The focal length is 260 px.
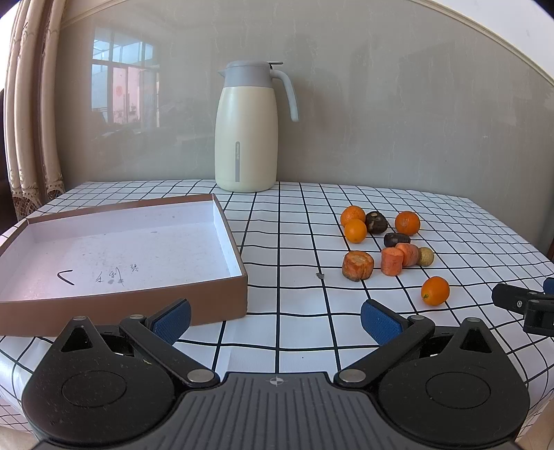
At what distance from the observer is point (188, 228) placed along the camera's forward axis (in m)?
0.36

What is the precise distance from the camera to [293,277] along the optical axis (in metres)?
0.28

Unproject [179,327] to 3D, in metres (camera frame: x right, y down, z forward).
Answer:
(-0.049, 0.046, 0.118)

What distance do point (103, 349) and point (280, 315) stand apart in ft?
0.59

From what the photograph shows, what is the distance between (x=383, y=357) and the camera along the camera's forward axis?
67mm

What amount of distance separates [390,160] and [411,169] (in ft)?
0.23

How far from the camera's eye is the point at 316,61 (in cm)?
49.1

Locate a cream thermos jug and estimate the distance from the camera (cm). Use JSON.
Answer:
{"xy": [244, 127], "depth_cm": 45.9}

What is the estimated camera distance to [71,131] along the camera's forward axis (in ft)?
1.79

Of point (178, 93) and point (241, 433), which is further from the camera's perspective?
point (178, 93)

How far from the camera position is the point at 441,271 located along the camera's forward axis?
0.965 feet

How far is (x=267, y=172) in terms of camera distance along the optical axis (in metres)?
0.52

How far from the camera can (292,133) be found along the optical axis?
22.53 inches

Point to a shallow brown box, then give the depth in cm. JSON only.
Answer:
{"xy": [211, 299], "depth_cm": 20.0}

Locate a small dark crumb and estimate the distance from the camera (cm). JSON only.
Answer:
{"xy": [319, 276], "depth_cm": 28.3}

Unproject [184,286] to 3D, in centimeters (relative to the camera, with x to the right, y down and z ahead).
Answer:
(-7.0, 3.7, 18.5)

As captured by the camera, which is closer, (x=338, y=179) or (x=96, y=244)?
(x=96, y=244)

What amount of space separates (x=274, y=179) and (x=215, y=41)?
374 mm

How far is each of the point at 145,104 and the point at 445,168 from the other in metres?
0.82

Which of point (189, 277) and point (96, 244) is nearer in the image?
point (189, 277)
